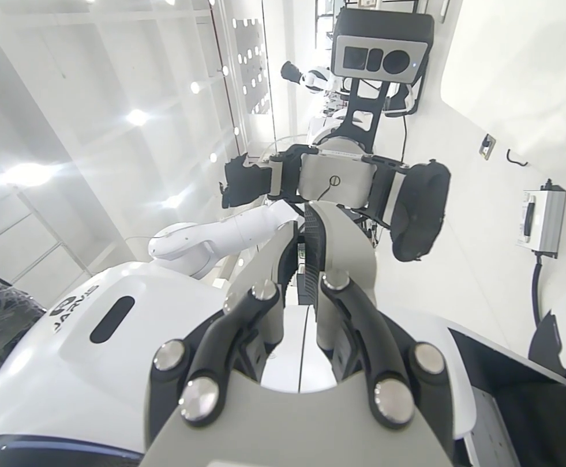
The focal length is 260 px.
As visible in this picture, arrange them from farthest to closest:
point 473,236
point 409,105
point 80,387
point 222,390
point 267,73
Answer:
point 267,73 > point 409,105 > point 473,236 > point 80,387 > point 222,390

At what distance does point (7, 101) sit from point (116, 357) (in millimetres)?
5400

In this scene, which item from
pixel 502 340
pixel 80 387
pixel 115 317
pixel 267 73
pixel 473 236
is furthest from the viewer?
pixel 267 73

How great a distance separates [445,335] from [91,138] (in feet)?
19.248

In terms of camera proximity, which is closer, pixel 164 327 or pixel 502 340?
pixel 164 327

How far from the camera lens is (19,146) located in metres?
4.048

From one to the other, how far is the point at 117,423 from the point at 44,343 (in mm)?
138

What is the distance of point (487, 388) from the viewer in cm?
51.0

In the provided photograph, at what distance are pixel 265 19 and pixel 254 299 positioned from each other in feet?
25.180

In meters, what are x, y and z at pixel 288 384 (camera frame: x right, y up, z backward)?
(0.009, -0.182, -0.324)

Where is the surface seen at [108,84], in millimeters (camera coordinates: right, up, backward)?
(-3114, 2713, -4710)

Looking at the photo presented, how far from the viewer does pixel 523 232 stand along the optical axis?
1.026 m

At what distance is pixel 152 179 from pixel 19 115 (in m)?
2.112

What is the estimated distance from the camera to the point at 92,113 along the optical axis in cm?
458.8

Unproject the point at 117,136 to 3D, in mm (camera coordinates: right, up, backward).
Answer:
(-3059, 1847, -4935)

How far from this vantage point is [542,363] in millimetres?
599

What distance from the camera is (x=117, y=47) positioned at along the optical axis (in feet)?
15.396

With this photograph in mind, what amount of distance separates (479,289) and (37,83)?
233.16 inches

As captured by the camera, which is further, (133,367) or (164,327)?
(164,327)

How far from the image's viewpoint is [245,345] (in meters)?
0.080

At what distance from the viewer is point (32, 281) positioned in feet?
15.146

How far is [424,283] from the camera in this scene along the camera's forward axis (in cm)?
218.3

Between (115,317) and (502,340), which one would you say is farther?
(502,340)
